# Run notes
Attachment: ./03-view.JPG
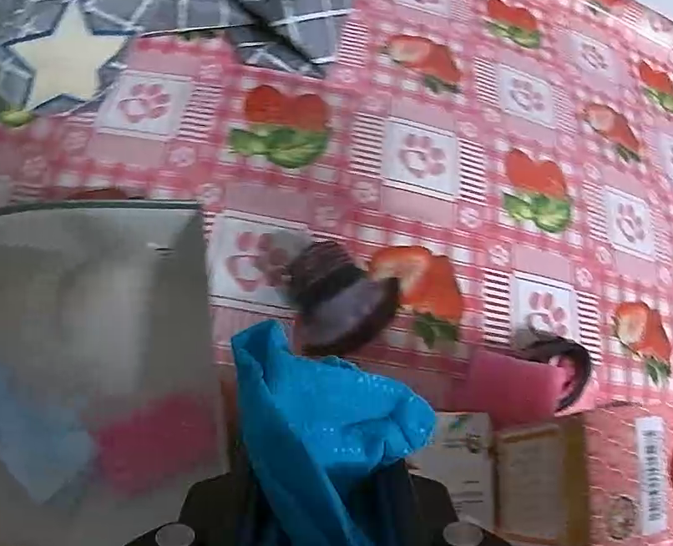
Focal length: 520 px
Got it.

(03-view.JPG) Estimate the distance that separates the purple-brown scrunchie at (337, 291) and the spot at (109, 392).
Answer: 16.5cm
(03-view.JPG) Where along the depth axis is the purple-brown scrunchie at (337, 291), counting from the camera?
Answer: 32.8cm
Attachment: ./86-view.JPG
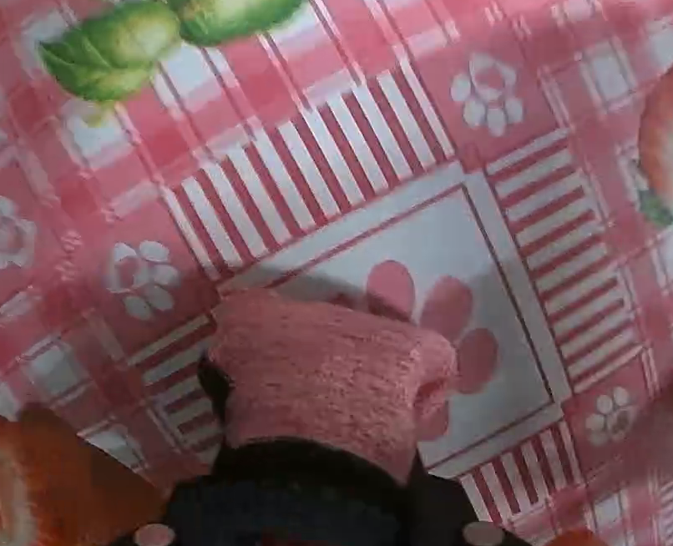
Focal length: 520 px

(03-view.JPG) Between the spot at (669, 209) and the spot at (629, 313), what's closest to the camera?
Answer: the spot at (629, 313)
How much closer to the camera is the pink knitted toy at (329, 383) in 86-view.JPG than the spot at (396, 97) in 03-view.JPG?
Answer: 37.1cm
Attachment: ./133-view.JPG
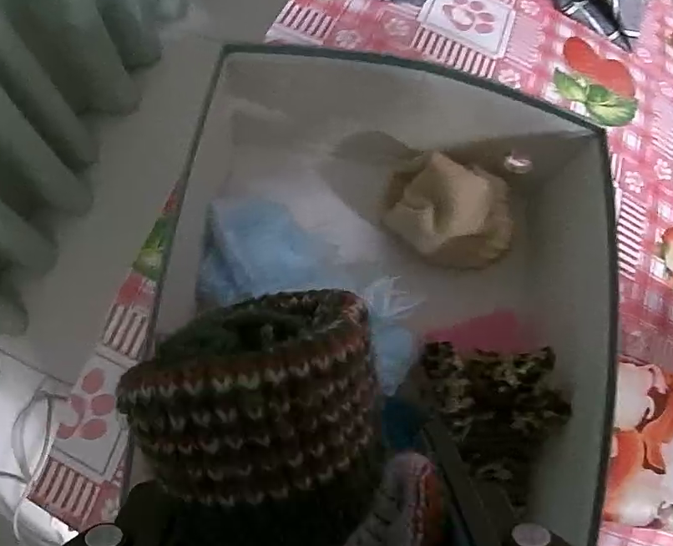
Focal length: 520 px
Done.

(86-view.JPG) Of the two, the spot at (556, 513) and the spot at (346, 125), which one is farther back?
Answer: the spot at (556, 513)
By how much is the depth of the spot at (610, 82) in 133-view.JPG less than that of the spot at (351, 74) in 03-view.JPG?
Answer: 8.8cm
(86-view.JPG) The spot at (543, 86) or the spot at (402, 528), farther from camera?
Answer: the spot at (543, 86)
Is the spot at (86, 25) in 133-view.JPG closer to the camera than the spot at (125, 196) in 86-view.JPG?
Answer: no
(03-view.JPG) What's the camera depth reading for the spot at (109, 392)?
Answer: 30.9cm
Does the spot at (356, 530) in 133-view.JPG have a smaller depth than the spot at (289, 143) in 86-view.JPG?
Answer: yes
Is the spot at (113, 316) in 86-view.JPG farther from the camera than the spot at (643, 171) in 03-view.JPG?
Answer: no
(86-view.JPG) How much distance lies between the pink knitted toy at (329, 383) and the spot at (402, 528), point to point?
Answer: 2.9cm
